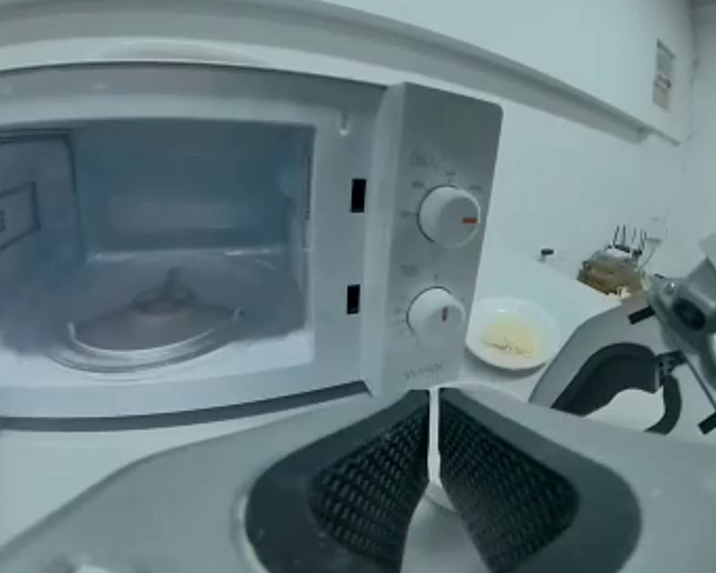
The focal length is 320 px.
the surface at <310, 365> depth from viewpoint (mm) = 260
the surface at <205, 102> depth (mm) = 161
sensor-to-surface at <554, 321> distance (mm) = 370
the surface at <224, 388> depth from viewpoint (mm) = 245
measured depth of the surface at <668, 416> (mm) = 105
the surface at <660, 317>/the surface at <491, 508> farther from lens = surface at <660, 317>
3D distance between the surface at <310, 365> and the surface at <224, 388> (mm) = 68
